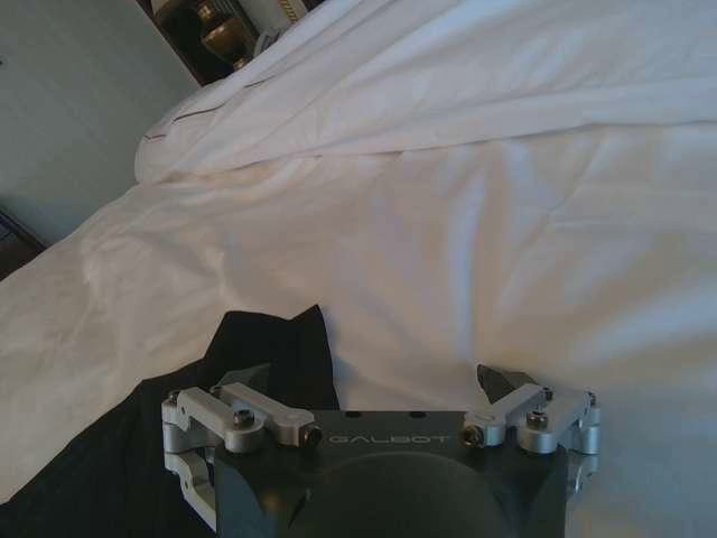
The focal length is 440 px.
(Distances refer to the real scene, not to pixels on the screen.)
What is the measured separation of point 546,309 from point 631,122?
13.3 centimetres

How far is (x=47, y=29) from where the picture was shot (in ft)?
8.87

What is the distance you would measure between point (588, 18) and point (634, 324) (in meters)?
0.21

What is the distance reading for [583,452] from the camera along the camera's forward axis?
14.4 centimetres

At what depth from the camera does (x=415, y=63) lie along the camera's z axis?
1.254 feet

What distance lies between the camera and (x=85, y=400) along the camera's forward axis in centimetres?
39.9

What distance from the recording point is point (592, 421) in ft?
0.47

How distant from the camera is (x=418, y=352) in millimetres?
241

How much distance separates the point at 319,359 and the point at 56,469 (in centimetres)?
24.4

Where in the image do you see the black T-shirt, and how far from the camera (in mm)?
[169,381], 333 mm

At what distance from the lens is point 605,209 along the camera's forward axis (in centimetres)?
24.0

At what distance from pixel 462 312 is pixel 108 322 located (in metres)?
0.43

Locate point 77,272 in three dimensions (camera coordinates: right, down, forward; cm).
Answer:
(-48.0, 0.0, 75.9)

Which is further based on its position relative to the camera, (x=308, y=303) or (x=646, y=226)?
(x=308, y=303)

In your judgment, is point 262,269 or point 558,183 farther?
point 262,269

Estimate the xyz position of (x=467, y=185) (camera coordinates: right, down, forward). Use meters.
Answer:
(0.084, -0.064, 0.324)

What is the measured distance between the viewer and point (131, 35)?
295.5 centimetres

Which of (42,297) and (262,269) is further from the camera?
(42,297)
